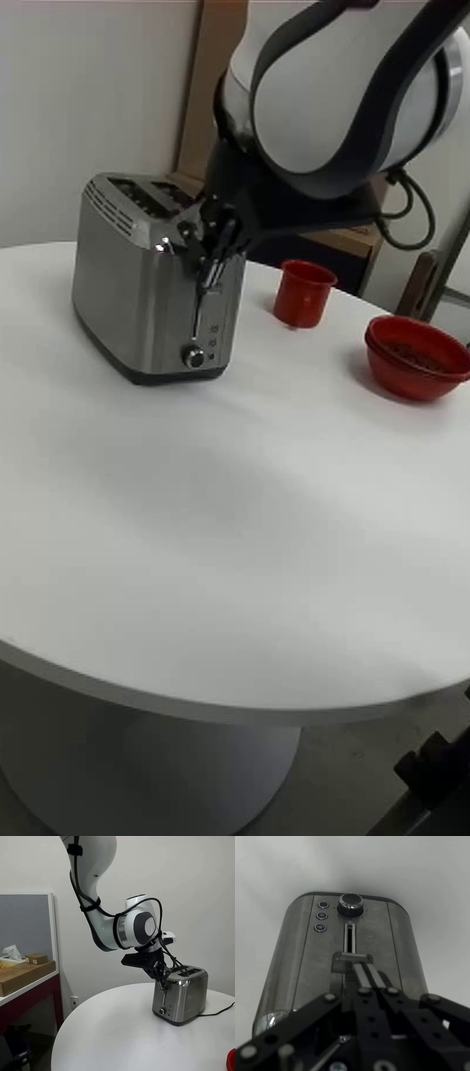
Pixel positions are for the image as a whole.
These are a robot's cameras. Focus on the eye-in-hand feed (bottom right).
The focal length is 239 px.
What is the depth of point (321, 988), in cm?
17.9
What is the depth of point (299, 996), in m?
0.173
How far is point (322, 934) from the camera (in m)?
0.219
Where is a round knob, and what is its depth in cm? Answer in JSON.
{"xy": [351, 905], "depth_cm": 23.4}
